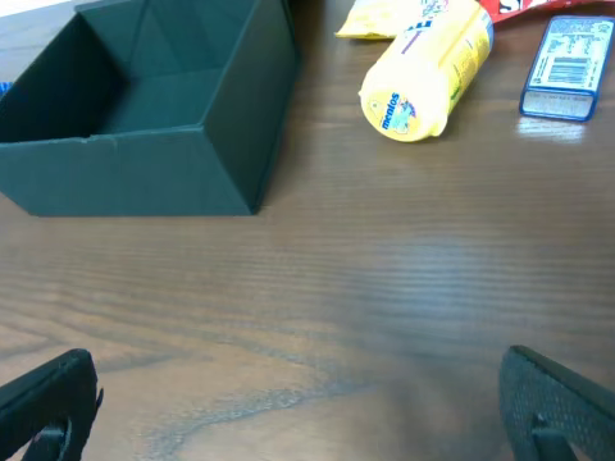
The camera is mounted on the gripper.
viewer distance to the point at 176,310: 24.7 centimeters
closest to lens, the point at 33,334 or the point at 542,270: the point at 542,270
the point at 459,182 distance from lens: 25.3 centimeters
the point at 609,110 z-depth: 25.6 centimeters
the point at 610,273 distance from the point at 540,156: 8.0 centimeters
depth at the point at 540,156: 24.9 centimeters
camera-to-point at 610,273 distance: 20.1 centimeters
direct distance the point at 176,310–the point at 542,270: 20.1 centimeters
